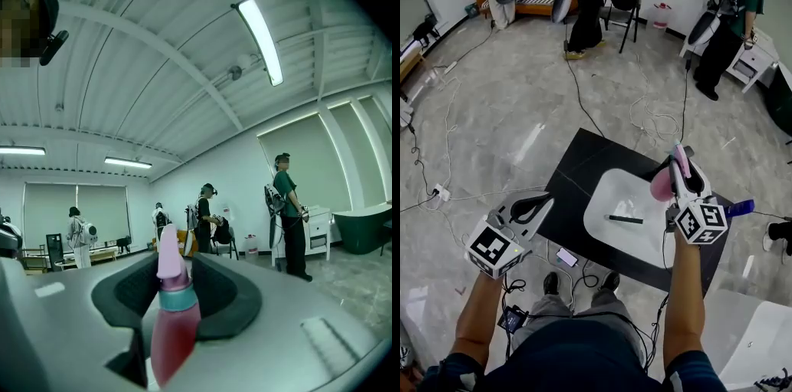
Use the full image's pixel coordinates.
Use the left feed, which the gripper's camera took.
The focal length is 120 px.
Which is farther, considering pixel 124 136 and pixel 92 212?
pixel 92 212

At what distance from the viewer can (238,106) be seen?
74.81 inches

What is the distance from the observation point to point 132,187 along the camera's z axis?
4061 millimetres

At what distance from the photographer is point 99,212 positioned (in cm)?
303.5

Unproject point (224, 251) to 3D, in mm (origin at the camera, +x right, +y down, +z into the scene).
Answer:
(521, 966, 1929)

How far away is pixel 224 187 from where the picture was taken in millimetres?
2889

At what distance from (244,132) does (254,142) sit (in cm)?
36.1

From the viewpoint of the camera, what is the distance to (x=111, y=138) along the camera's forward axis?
6.018 ft

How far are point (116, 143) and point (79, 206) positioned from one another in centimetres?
256.6

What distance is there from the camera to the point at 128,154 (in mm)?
2657

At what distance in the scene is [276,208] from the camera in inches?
55.82

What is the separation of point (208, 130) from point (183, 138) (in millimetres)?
605

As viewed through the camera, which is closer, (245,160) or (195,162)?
(245,160)

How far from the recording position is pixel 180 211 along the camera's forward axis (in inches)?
144.45

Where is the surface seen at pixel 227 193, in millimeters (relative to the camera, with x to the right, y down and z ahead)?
(760, -65, 2840)

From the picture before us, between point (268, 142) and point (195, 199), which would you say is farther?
point (195, 199)

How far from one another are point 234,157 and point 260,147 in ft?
2.172
